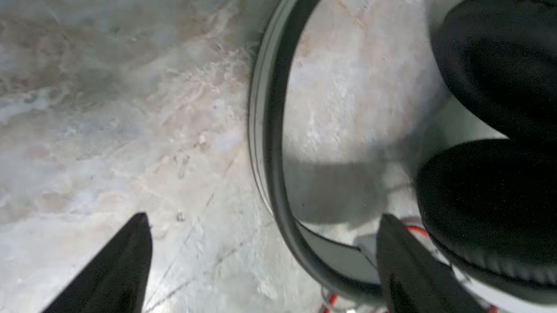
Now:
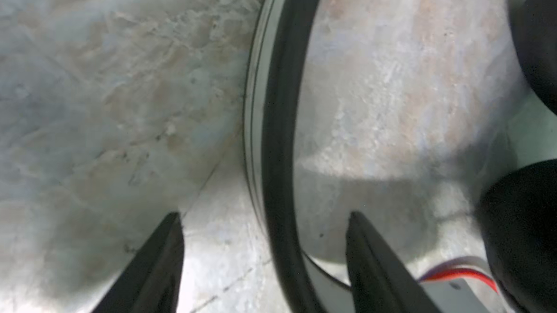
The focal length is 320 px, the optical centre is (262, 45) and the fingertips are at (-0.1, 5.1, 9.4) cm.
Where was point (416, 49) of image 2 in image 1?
[363, 71]
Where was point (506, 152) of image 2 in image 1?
[435, 138]
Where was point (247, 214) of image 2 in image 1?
[253, 193]
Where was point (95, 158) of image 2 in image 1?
[158, 161]
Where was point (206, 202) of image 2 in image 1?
[226, 186]
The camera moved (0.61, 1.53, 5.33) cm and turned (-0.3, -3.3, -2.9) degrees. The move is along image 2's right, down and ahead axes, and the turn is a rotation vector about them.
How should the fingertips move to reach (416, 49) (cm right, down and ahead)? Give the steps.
In image 1: (363, 71)
Lens distortion: small
Corrected for the turn = (363, 71) rotated by (0.3, 3.3, 2.9) degrees = (382, 75)
Parallax in x = 382 − 416 = -34 px
Pixels from centre = 382 − 262 = 120 px
Depth = (focal length × move right − pixels from centre × move ahead) / parallax = (320 × 0.61 − 120 × 5.33) / (-34) = (195.2 − 639.6) / (-34) = -444.4 / (-34) = 13.1 cm
Right of the camera = (x − centre x) × depth / focal length = (416 − 262) × 13.1 / 320 = 6.3 cm
Down from the camera = (y − centre y) × depth / focal length = (49 − 45) × 13.1 / 320 = 0.2 cm
Offset = (right, down, depth) − fingertips = (6.3, 0.2, 13.1) − (-0.1, 5.1, 9.4) = (6.4, -4.9, 3.7) cm
Would the fingertips close on that exact spot? no
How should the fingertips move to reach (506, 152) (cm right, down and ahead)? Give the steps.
In image 1: (435, 138)
Lens distortion: small
Corrected for the turn = (435, 138) rotated by (0.3, 3.3, 2.9) degrees = (454, 149)
Parallax in x = 454 − 506 = -52 px
Pixels from centre = 454 − 262 = 192 px
Depth = (focal length × move right − pixels from centre × move ahead) / parallax = (320 × 0.61 − 192 × 5.33) / (-52) = (195.2 − 1023.36) / (-52) = -828.16 / (-52) = 15.9 cm
Right of the camera ≈ 12.2 cm
Down from the camera ≈ 5.0 cm
Offset = (right, down, depth) − fingertips = (12.2, 5.0, 15.9) − (-0.1, 5.1, 9.4) = (12.3, -0.1, 6.5) cm
Would the fingertips close on that exact spot? no
